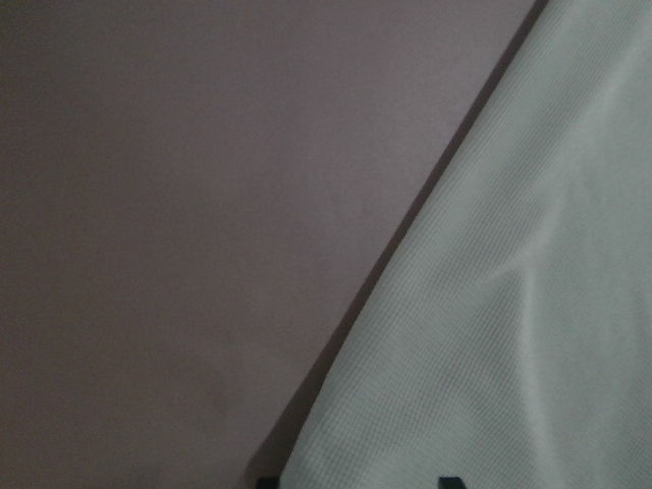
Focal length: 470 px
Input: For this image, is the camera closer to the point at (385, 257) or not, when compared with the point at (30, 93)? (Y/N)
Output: N
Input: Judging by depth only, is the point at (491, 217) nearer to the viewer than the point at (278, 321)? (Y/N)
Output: N
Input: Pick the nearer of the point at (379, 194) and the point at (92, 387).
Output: The point at (92, 387)
